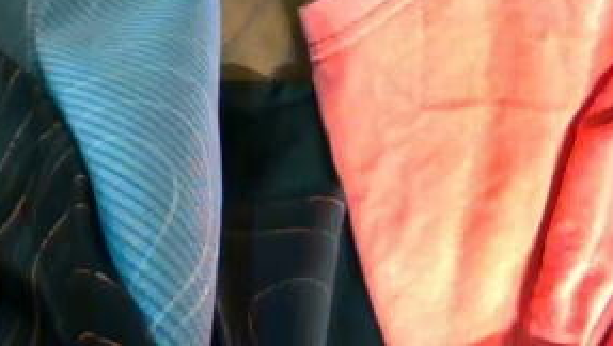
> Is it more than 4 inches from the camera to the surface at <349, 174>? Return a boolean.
True
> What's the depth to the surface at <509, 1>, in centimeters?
26.0
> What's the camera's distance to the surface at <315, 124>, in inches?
10.0
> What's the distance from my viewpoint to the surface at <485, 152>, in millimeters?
270
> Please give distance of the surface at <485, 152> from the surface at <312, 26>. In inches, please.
3.2
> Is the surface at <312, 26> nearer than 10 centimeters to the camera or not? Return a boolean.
False
